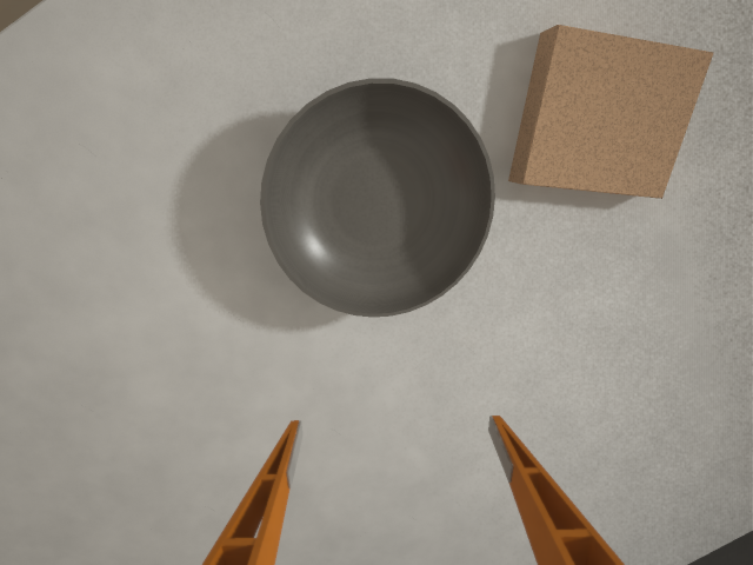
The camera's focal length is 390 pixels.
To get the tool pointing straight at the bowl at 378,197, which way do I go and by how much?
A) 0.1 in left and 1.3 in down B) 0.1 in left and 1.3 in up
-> B
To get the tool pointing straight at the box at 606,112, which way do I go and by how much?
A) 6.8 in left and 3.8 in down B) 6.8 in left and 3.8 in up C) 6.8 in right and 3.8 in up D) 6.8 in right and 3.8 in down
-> C
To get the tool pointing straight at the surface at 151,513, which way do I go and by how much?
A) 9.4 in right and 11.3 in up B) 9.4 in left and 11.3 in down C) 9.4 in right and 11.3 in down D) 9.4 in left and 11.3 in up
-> B
